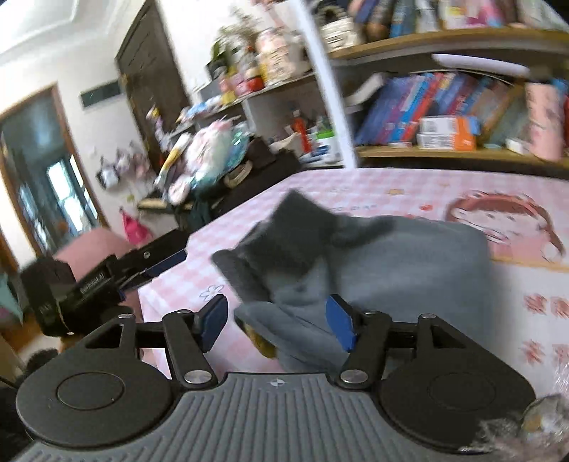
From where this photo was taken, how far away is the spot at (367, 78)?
0.664 m.
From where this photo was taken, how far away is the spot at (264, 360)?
0.242 m.
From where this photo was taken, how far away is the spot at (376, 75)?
0.550 m.
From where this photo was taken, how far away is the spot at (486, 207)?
0.336 m.
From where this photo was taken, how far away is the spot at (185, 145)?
0.791 m.
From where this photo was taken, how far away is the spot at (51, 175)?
2.009 m.
